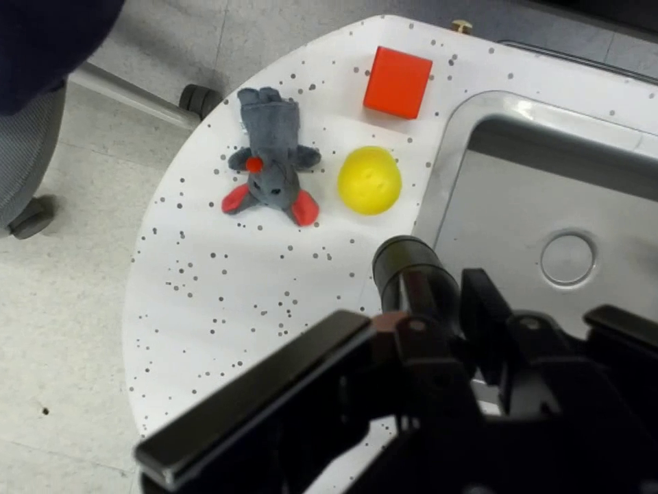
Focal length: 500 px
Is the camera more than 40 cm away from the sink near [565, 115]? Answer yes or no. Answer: No.
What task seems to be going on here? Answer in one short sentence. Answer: A gripper seems to be handling a dark, rounded object beside a sink.
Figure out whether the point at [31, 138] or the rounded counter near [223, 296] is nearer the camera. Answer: Going with the rounded counter near [223, 296].
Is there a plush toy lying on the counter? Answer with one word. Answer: Yes
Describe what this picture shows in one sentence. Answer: A black gripper reaches over a white speckled counter with a grey plush toy, a yellow ball-like object and a red block next to a metal sink.
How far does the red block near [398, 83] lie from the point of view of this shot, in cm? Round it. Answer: I'd say 25 cm.
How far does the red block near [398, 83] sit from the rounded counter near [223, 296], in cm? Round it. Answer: I'd say 16 cm.
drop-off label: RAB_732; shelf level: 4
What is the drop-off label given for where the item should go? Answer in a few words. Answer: RAB_732
